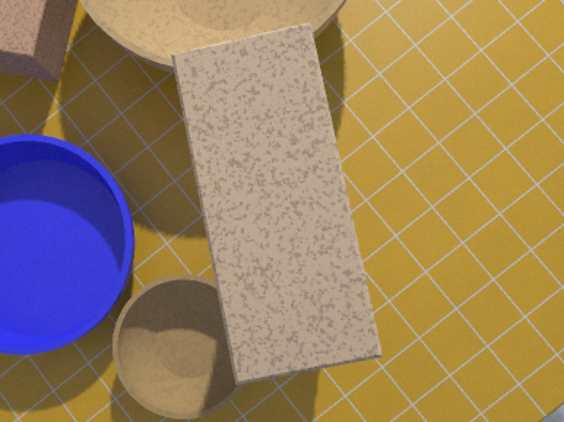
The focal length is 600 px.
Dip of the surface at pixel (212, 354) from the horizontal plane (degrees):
1
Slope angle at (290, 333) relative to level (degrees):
0
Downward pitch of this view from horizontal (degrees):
81
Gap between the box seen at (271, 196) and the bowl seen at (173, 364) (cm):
0.7
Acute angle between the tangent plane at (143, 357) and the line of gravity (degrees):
51
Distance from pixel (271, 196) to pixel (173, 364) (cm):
23.7
